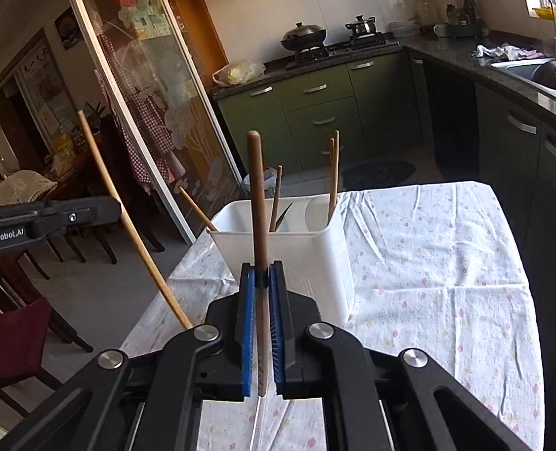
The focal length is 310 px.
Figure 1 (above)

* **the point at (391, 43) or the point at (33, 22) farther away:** the point at (33, 22)
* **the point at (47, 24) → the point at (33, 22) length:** 0.22m
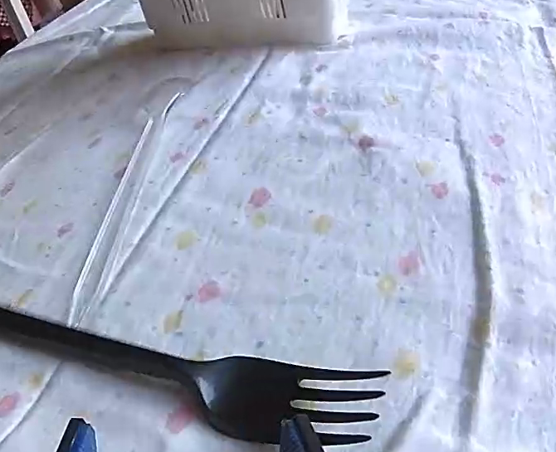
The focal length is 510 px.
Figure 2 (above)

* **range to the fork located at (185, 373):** 0.15m
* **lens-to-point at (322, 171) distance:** 0.22m
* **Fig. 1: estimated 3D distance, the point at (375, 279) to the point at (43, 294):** 2.84m
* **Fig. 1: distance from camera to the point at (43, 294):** 2.08m
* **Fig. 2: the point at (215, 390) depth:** 0.14m
